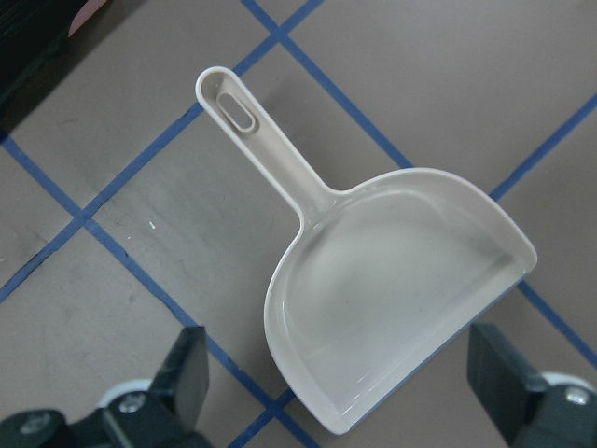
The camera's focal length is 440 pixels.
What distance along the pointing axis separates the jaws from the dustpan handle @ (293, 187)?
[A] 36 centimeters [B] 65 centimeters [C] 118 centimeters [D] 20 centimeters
D
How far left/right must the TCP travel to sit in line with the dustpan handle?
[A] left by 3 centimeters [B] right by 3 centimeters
A
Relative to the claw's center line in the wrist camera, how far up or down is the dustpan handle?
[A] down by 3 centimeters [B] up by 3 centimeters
B
